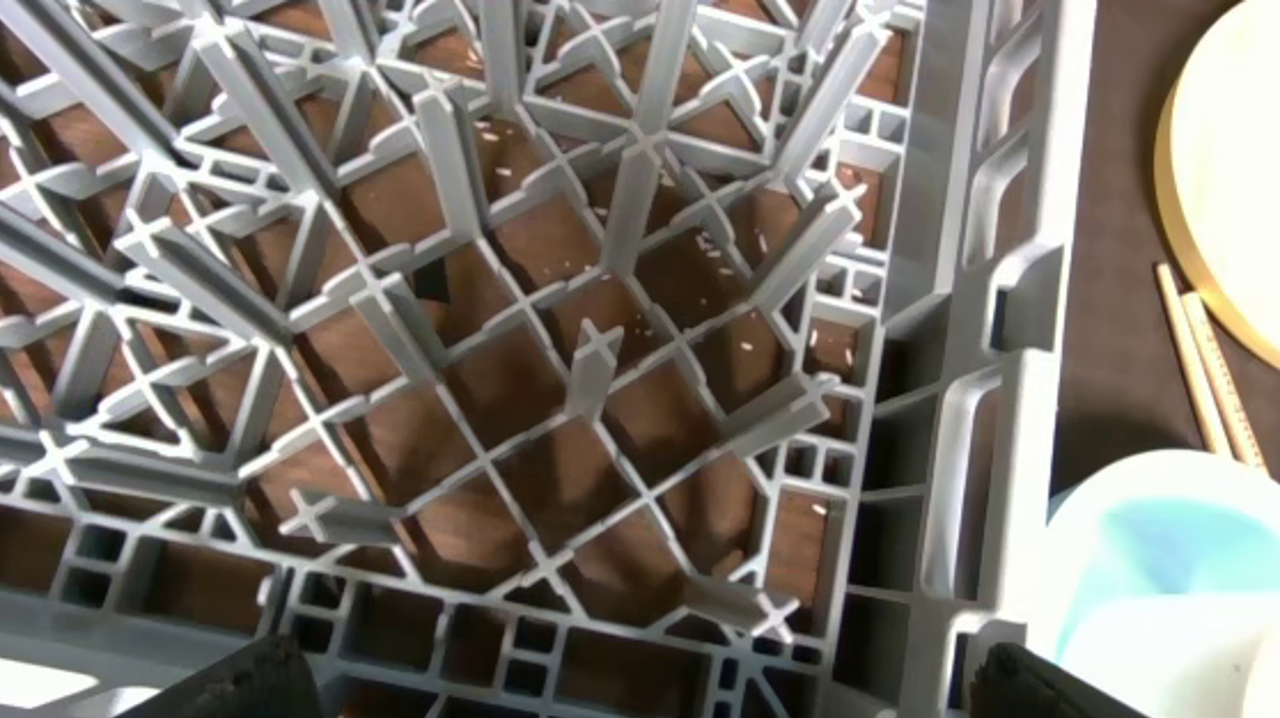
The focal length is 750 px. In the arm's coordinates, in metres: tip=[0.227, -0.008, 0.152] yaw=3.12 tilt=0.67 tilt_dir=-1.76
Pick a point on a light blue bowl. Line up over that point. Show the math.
Light blue bowl: pixel (1180, 524)
Spot straight below the gripper: (575, 611)
Error right in the picture ≈ 0.192 m
Error up in the picture ≈ 0.030 m
Picture right, in the arm's axes = (cos(yaw), sin(yaw)) = (cos(3.12), sin(3.12)) = (-1.000, 0.022)
Picture up, in the arm's axes = (-sin(yaw), cos(yaw)) = (-0.022, -1.000)
Move = error right × picture right + error up × picture up = 0.192 × (-1.000, 0.022) + 0.030 × (-0.022, -1.000) = (-0.193, -0.026) m
New position = tip + move = (0.227, -0.008) + (-0.193, -0.026) = (0.034, -0.034) m
Distance to move = √((-0.193)² + (-0.026)²) = 0.195 m
Lined up already (within 0.02 m)? 0.195 ≥ 0.02, so no
